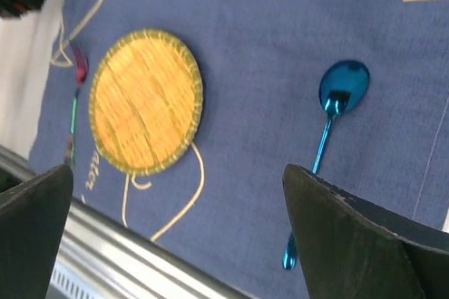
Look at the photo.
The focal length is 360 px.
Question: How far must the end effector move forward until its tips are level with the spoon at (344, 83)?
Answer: 15.3 centimetres

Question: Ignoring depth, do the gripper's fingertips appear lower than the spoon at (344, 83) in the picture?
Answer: yes

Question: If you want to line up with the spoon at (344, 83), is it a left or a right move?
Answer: right

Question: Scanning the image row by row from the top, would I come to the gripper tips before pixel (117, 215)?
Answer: yes

